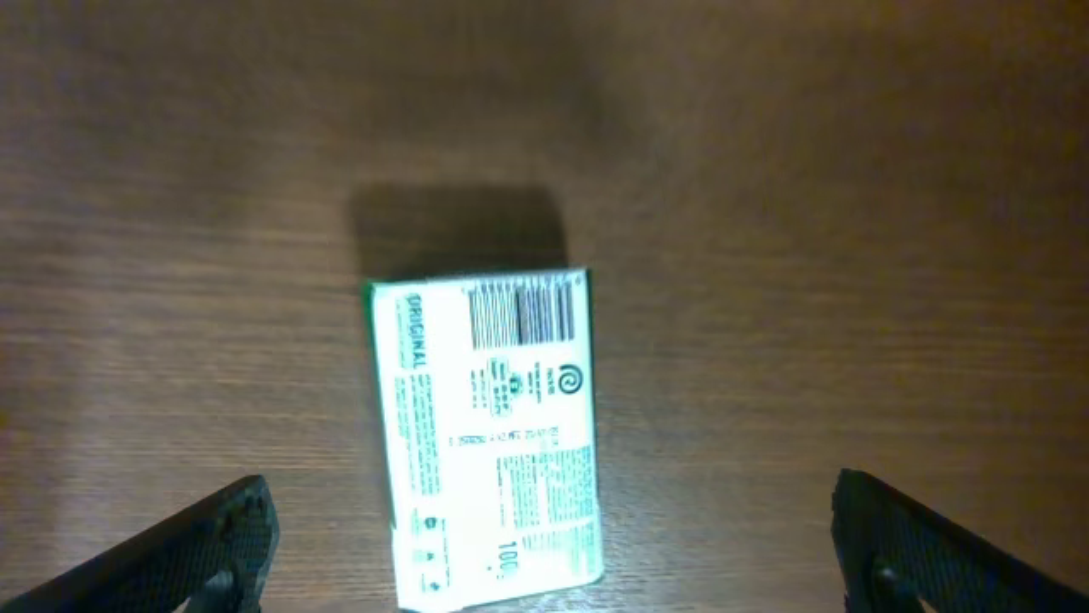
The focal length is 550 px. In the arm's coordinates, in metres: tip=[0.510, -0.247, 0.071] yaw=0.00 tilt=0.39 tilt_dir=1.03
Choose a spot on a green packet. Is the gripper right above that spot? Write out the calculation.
Green packet: pixel (490, 433)
Spot straight below the gripper: (502, 425)
Gap right in the picture ≈ -0.003 m
Gap up in the picture ≈ -0.002 m
Picture right, in the arm's axes = (cos(yaw), sin(yaw)) = (cos(0.00), sin(0.00)) = (1.000, 0.000)
Picture up, in the arm's axes = (-sin(yaw), cos(yaw)) = (0.000, 1.000)
Move = gap right × picture right + gap up × picture up = -0.003 × (1.000, 0.000) + (-0.002) × (0.000, 1.000) = (-0.003, -0.002) m
New position = tip + move = (0.510, -0.247) + (-0.003, -0.002) = (0.507, -0.249) m
Distance to move = √((-0.003)² + (-0.002)²) = 0.004 m
Lined up (within 0.02 m)? 0.004 < 0.02, so yes
